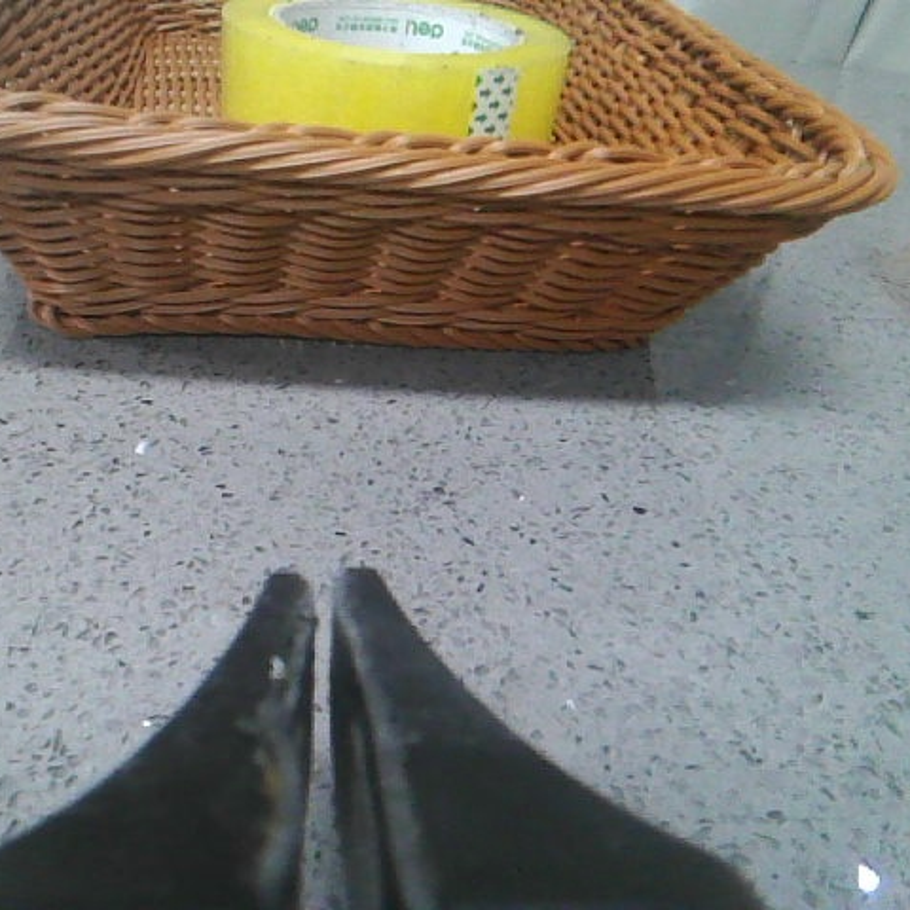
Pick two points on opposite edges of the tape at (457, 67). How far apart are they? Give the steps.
Actual size ≈ 10.2 cm
Opposite edges: (222, 57), (563, 73)
Size in the image = √((563 − 222)² + (73 − 57)²) = 341 px
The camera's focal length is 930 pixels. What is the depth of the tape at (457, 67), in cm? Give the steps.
Distance = focal length × actual size ÷ size in the image = 930 × 10.2 ÷ 341 = 27.8 cm
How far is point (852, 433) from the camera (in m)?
0.245
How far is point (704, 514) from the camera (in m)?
0.212
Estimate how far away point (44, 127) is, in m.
0.186
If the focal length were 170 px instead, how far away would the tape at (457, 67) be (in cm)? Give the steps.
Distance = focal length × actual size ÷ size in the image = 170 × 10.2 ÷ 341 = 5.1 cm
